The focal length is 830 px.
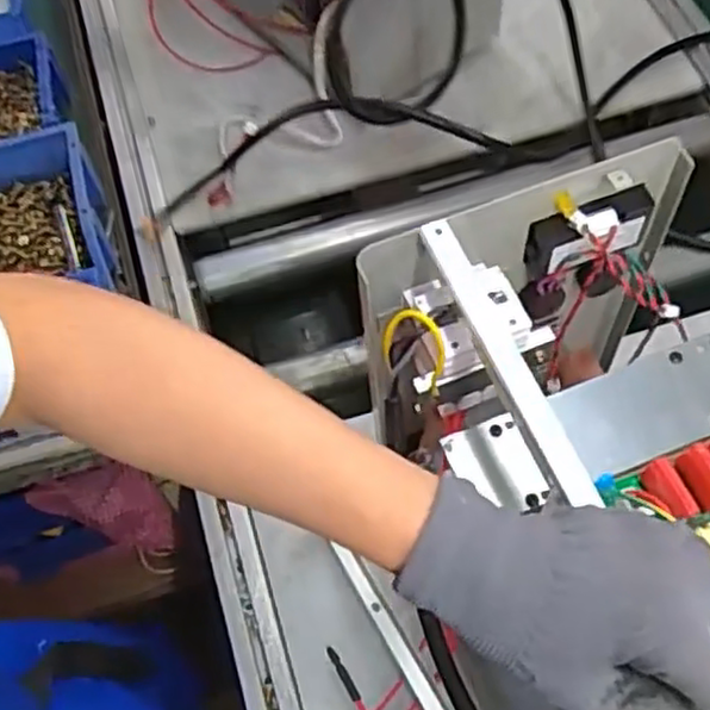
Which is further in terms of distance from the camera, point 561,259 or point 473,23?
point 473,23

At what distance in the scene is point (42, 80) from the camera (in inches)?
34.43

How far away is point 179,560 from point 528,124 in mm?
647

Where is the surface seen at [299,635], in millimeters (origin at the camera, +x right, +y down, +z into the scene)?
(-44, 226, 643)

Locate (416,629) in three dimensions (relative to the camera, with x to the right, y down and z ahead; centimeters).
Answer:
(4.8, 21.3, 62.0)

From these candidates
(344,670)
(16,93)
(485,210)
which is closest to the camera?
(485,210)

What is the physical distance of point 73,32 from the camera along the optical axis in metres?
1.063

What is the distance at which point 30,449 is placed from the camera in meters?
0.707

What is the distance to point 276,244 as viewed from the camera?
34.10 inches

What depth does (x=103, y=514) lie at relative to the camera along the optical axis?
2.823 ft

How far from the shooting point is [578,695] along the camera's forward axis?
0.304 meters

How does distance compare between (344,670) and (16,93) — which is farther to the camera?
(16,93)

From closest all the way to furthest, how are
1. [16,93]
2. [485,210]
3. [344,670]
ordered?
[485,210] → [344,670] → [16,93]

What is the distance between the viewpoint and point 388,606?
0.628 metres

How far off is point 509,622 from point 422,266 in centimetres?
22.8

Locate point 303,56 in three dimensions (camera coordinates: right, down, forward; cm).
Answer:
(-5.6, -32.3, 94.7)

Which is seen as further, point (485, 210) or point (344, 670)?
point (344, 670)

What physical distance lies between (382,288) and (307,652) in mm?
318

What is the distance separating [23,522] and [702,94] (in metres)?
0.882

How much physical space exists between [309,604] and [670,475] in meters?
0.336

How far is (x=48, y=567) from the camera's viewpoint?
3.190 ft

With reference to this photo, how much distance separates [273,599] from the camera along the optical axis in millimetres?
653

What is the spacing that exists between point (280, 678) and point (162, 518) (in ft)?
0.988
